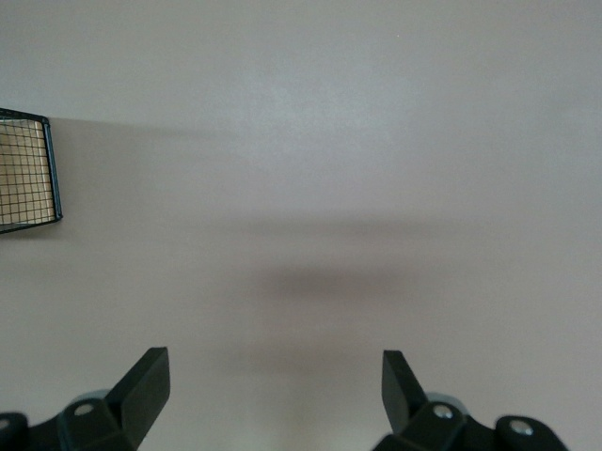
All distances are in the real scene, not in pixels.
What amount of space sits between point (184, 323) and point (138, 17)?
18.29 inches

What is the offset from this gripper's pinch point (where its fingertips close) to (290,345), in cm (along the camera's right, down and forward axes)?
(-1.1, 13.2, 42.5)

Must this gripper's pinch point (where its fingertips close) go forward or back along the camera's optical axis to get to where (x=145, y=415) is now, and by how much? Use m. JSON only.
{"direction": "back", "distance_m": 0.035}

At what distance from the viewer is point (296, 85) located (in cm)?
52.0

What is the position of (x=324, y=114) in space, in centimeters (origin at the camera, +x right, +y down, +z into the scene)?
(3.0, -16.3, 52.5)

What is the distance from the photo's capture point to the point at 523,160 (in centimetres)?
52.5

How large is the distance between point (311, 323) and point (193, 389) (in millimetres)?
234

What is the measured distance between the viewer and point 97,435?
9.6 centimetres

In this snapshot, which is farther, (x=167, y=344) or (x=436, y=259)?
(x=167, y=344)

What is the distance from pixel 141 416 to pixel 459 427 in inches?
4.06

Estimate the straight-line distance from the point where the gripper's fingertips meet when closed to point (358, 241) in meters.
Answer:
0.404

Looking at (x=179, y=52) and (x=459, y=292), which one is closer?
(x=179, y=52)

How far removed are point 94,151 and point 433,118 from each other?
0.506 m

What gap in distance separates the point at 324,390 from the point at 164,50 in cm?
58.2

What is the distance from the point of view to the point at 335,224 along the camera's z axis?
55.2 centimetres

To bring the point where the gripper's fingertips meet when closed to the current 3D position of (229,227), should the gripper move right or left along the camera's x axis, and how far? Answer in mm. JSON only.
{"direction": "left", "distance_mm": 102}

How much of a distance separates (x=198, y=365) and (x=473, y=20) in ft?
2.181

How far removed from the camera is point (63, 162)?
0.552 meters

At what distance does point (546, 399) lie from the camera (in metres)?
0.587

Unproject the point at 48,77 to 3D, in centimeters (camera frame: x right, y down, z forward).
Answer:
(-37.6, -22.1, 53.2)

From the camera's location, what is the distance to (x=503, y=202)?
536 millimetres

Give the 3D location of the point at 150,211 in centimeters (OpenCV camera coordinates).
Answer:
(-23.5, -2.3, 56.1)

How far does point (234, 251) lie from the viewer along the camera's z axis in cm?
56.5

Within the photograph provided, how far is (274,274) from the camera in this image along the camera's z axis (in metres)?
0.569

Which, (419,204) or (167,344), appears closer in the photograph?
(419,204)
